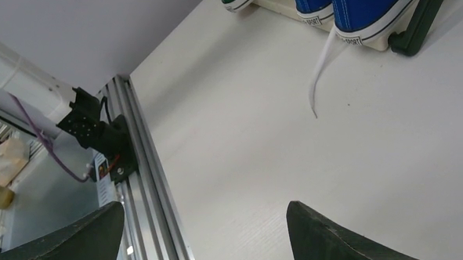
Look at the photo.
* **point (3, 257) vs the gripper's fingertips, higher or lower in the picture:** lower
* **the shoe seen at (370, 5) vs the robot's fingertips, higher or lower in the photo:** higher
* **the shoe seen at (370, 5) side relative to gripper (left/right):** right
